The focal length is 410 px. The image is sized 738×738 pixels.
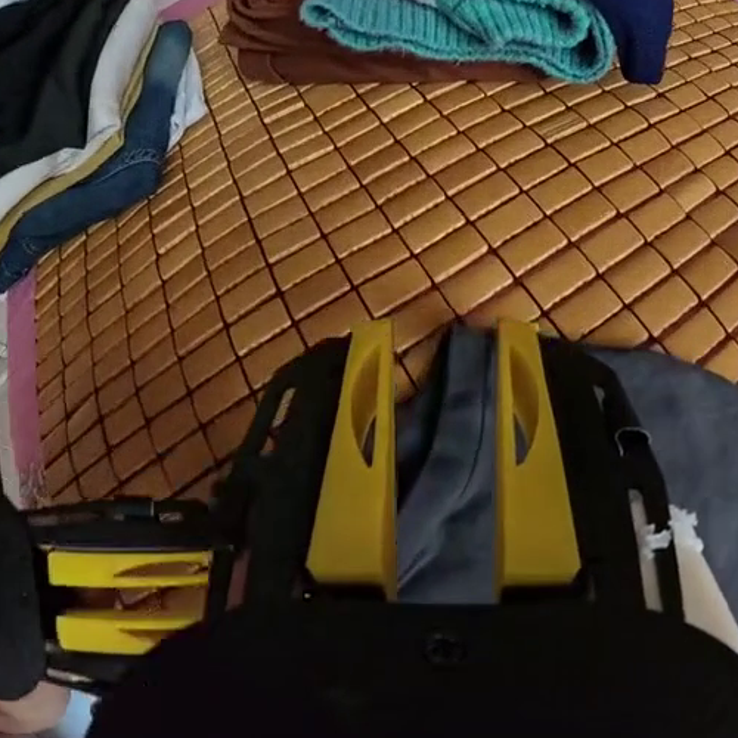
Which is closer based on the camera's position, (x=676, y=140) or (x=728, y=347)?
(x=728, y=347)

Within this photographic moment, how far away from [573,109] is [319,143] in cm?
18.2

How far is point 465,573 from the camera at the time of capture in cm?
17.3

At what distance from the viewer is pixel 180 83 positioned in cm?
31.8

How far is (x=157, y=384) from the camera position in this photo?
246 mm

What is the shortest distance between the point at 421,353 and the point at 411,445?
4.6 cm

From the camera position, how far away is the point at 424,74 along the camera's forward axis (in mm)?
248

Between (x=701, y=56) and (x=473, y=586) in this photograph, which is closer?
(x=473, y=586)

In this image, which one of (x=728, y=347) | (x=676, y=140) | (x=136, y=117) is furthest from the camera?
(x=136, y=117)

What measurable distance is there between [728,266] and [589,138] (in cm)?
12.0

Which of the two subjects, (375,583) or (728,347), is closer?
(375,583)

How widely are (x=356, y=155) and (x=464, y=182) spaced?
8.1cm

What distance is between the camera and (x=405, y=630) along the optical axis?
50 mm

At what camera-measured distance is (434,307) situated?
8.34 inches

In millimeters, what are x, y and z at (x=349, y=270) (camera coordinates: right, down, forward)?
(-12, -55, 231)

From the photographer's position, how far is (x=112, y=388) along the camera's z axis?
25.7 centimetres

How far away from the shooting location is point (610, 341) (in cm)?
18.0

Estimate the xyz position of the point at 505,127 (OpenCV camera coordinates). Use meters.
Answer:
(0.086, -0.158, 0.231)

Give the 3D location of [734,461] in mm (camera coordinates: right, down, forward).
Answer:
(166, 49, 142)

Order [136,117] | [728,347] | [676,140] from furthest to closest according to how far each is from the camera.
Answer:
[136,117], [676,140], [728,347]

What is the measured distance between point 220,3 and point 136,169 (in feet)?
1.215

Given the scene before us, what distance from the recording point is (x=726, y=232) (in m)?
0.171

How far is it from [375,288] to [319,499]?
16.4 centimetres
